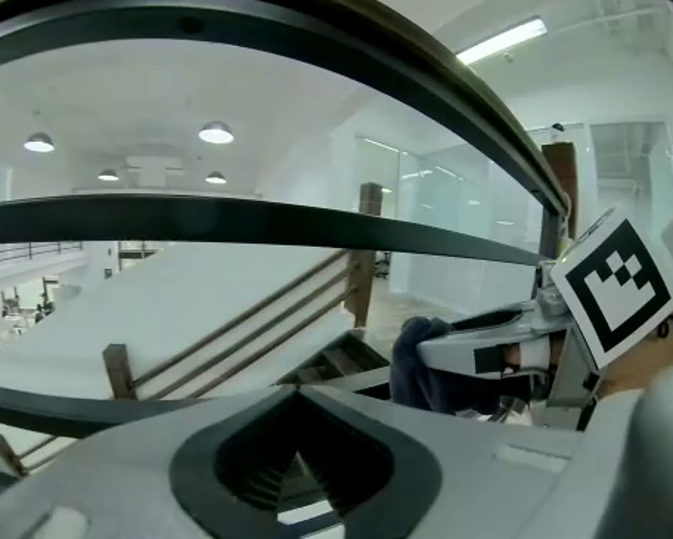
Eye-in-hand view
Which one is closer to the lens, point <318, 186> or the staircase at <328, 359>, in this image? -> The staircase at <328, 359>.
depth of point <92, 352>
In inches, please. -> 38.7in.
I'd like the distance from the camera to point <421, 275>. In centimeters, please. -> 361.6cm.
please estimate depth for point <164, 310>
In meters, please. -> 1.251m.
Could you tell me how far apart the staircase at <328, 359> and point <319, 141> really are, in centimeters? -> 277.0cm.
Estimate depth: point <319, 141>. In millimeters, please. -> 2883mm.
